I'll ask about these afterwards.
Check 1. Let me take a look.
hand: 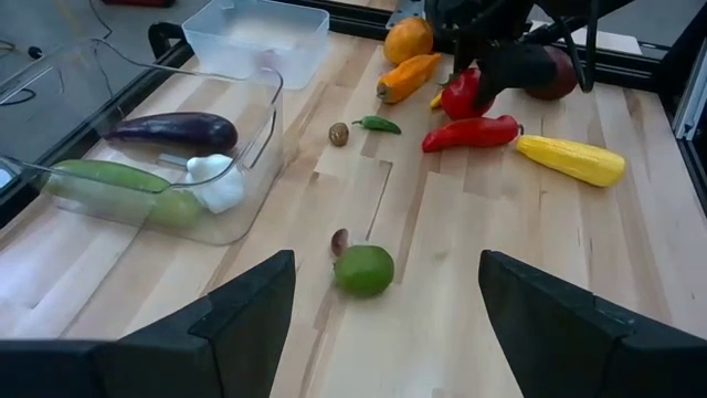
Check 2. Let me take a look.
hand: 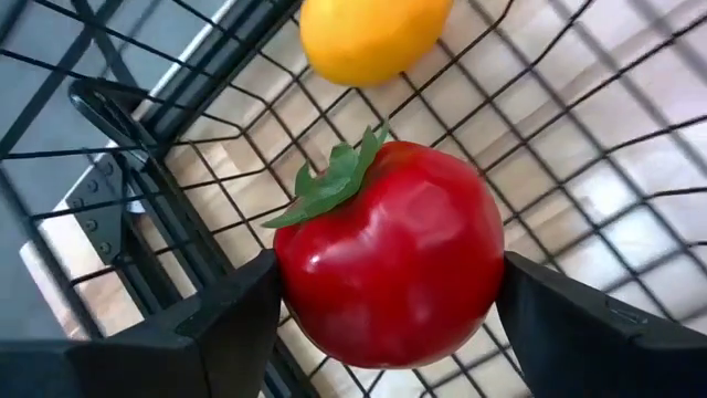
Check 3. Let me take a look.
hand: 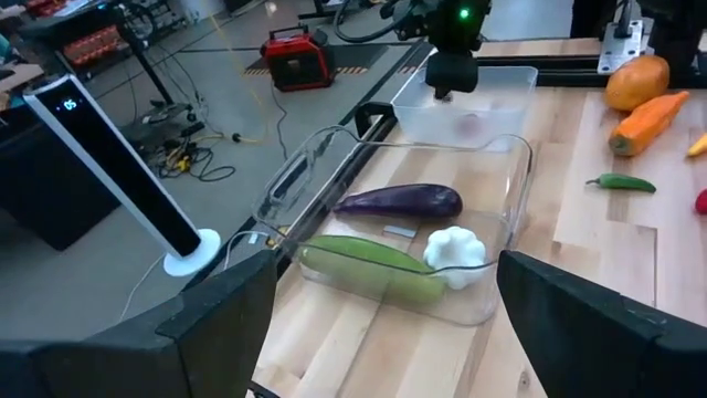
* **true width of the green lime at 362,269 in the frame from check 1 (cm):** 5.3
